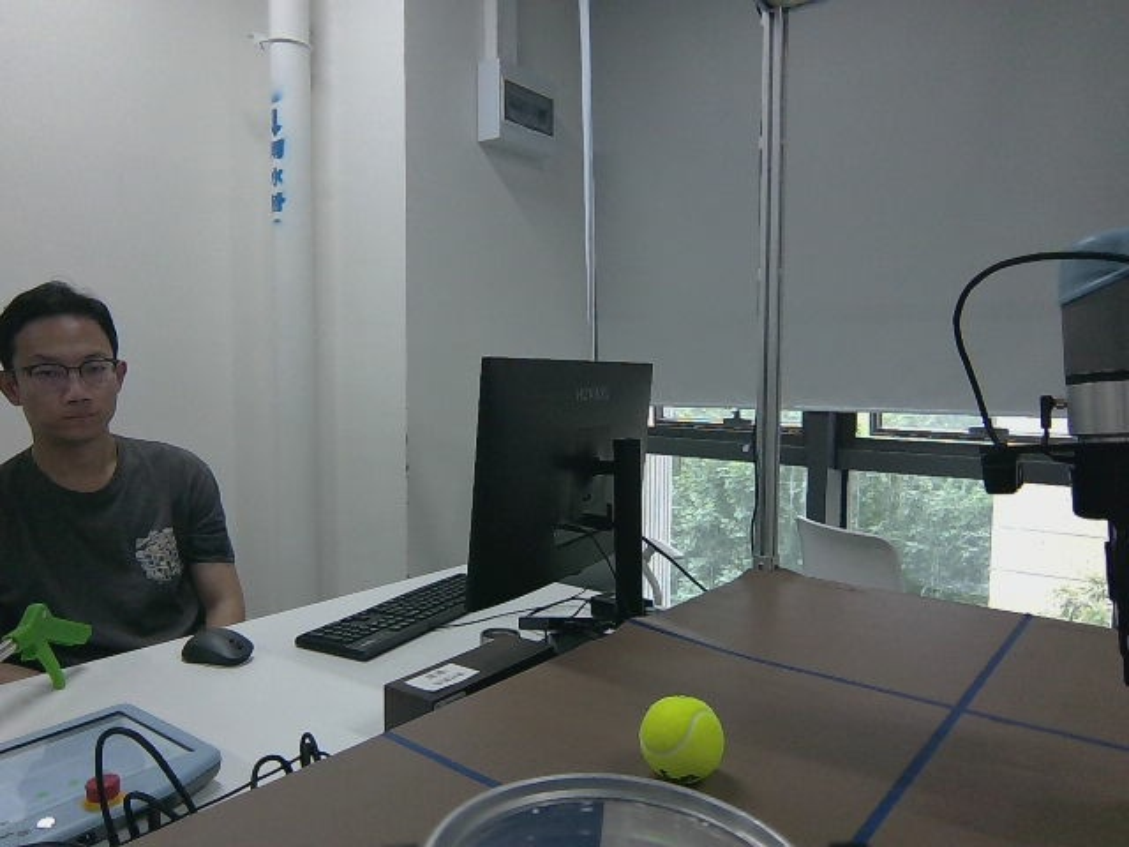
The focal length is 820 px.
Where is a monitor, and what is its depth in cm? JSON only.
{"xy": [561, 424], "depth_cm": 115.0}
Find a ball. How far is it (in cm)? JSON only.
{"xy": [680, 731], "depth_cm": 64.3}
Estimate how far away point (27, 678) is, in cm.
113.1
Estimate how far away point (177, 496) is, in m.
1.52
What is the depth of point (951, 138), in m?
2.31
